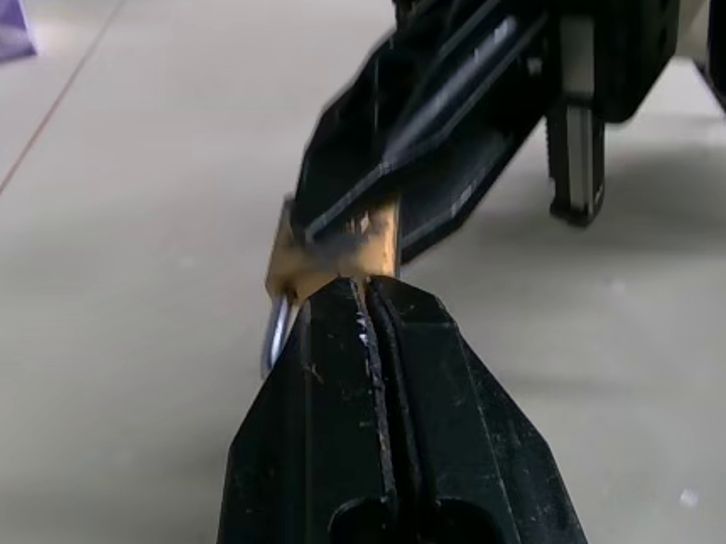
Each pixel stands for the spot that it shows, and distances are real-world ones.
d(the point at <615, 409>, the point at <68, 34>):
369 millimeters.
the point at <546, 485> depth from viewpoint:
64 millimeters.
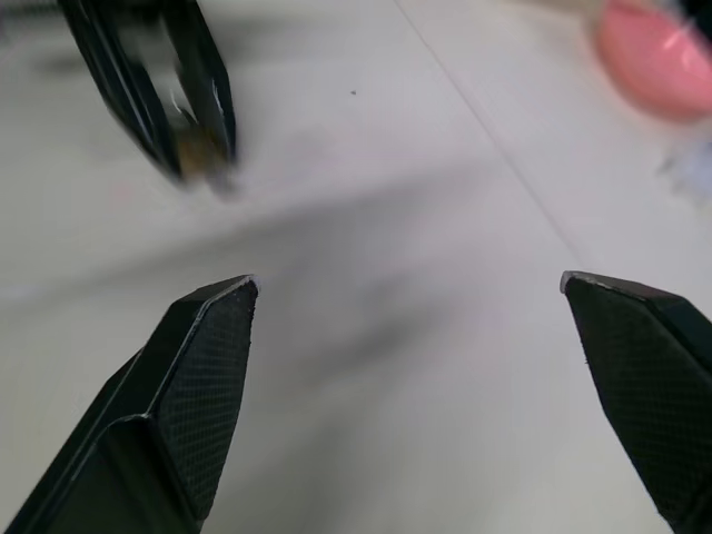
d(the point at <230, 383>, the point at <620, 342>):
72 millimeters.
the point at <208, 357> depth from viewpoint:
73 millimeters.
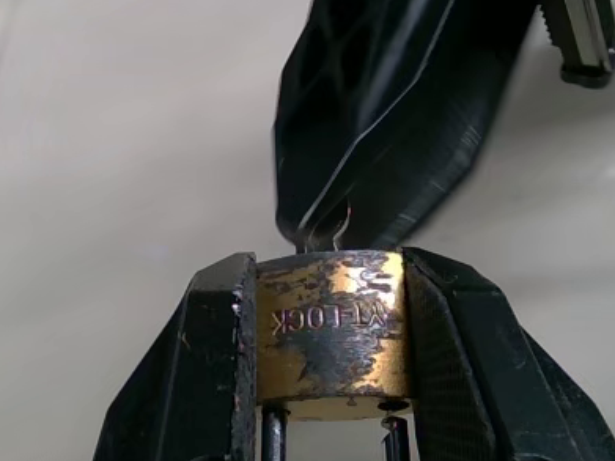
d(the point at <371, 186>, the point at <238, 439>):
50 millimeters.
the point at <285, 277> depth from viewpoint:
92 millimeters.
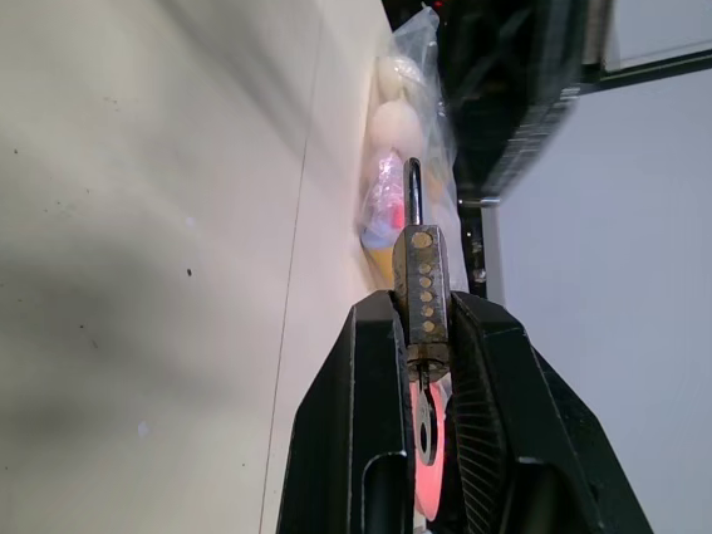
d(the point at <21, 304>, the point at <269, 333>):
133 millimeters.
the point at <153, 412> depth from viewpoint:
177 millimeters.
